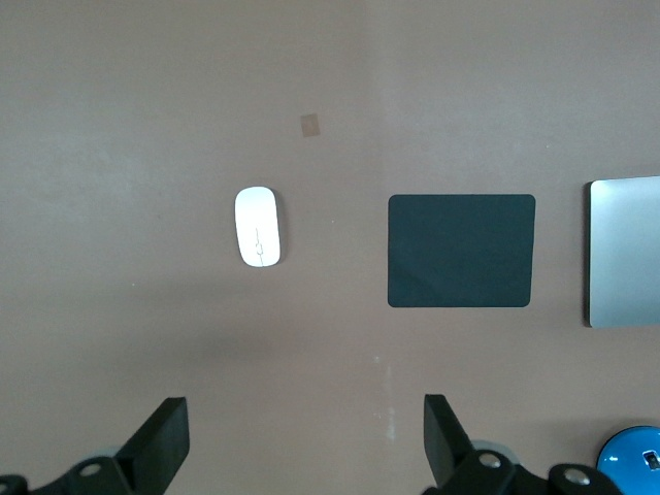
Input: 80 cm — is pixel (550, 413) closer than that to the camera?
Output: Yep
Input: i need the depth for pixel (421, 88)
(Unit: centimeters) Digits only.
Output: 53.8
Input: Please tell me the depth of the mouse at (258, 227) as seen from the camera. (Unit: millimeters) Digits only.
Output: 563
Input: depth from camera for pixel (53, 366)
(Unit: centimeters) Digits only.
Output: 60.9
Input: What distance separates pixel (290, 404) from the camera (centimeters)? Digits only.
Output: 60.8
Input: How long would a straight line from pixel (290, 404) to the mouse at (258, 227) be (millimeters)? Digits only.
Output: 275
